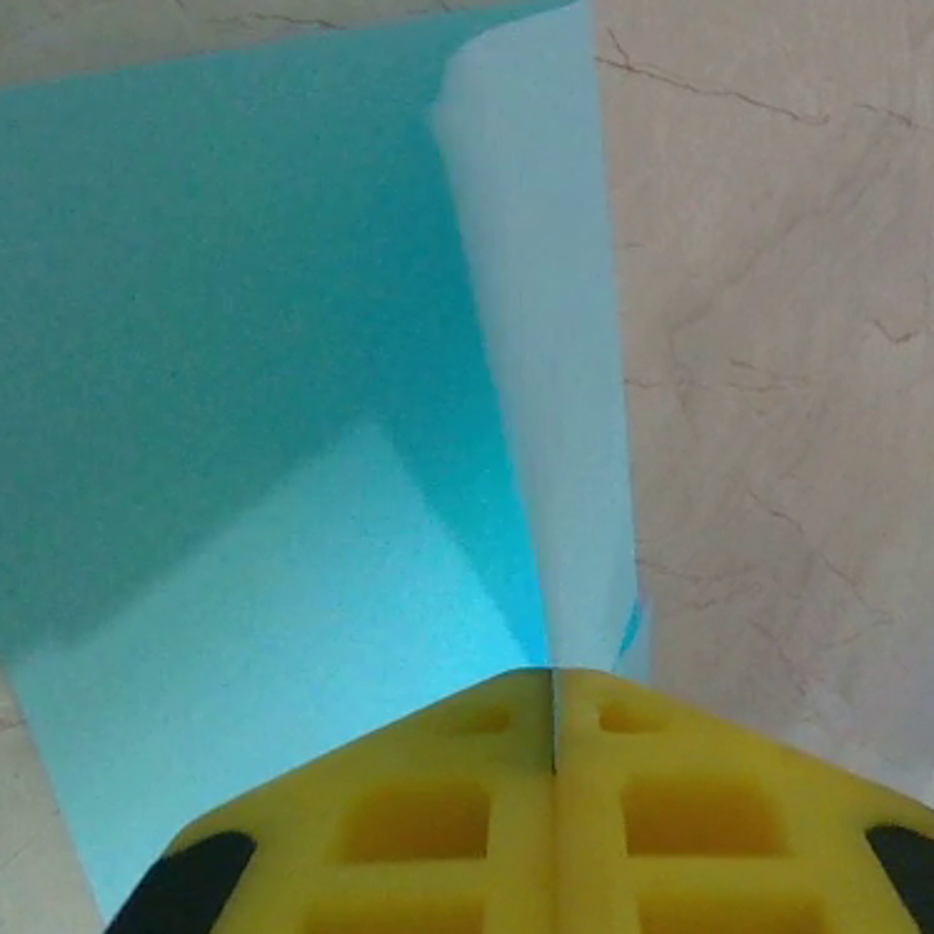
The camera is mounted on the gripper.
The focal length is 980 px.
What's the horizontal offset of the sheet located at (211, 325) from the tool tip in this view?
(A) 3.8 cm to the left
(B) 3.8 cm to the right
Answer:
A
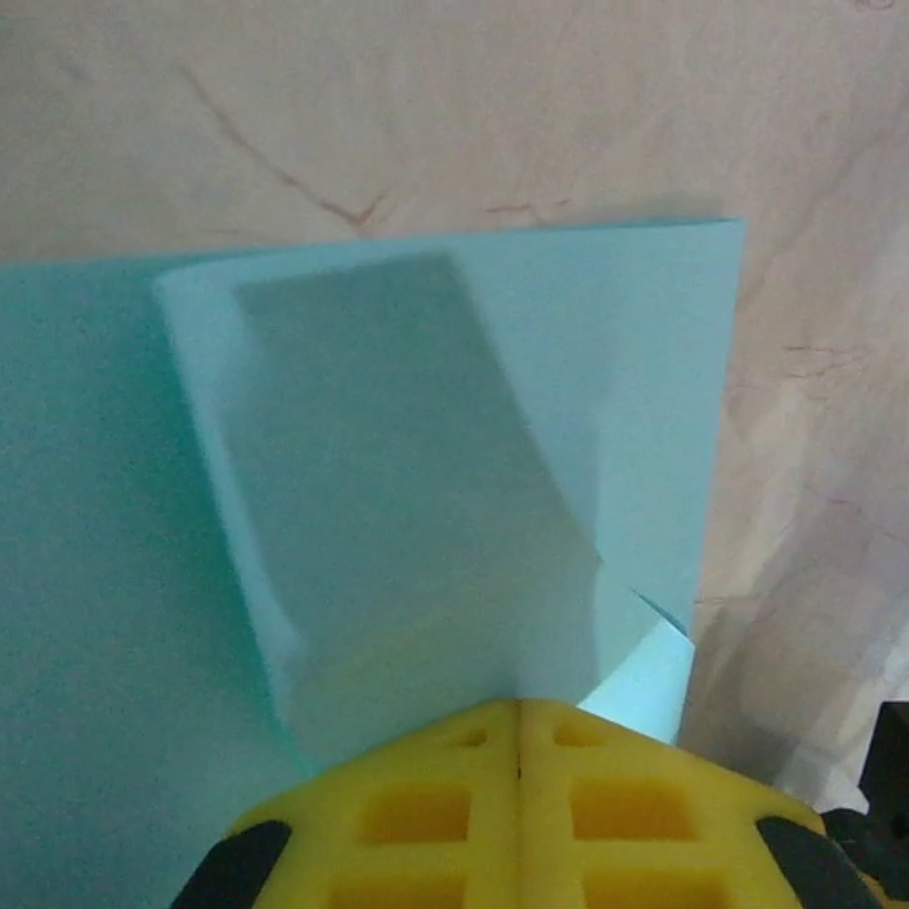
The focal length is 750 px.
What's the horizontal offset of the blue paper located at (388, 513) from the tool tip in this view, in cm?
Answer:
1.3 cm to the left
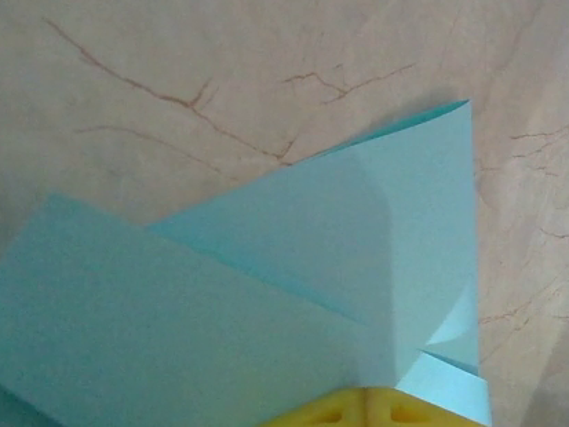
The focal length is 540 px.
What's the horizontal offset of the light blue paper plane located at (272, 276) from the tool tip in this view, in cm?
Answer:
1.3 cm to the left
